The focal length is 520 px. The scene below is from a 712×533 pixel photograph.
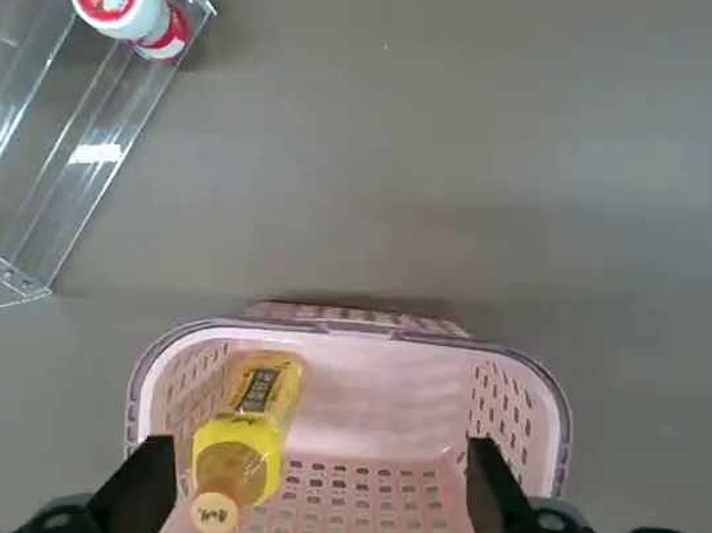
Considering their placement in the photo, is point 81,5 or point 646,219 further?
point 646,219

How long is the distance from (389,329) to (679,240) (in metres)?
0.334

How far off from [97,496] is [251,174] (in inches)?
16.14

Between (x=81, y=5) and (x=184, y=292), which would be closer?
(x=81, y=5)

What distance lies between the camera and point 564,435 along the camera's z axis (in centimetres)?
34.2

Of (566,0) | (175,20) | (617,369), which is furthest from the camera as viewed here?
(617,369)

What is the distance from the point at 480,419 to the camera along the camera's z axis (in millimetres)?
465

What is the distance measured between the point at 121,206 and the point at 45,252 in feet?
0.290

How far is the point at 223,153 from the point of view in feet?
1.597

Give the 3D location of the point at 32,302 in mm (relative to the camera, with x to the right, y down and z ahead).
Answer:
(-323, 37, 506)

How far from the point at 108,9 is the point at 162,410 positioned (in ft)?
0.917

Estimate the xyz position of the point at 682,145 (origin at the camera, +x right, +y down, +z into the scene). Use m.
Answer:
(0.307, -0.114, 0.486)

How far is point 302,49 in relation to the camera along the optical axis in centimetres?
47.3

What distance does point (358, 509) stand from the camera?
0.438 m

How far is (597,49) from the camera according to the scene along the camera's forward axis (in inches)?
18.67

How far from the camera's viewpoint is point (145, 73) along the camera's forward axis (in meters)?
0.471

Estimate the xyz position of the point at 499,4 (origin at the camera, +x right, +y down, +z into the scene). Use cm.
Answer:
(12.9, -23.6, 46.9)

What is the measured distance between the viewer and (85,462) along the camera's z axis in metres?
0.531

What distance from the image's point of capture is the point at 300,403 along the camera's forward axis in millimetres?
513

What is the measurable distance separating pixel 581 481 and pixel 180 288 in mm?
460

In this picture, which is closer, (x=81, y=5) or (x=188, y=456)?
(x=81, y=5)

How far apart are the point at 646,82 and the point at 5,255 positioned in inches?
24.80

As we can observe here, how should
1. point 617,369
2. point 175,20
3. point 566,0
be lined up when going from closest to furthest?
point 175,20, point 566,0, point 617,369
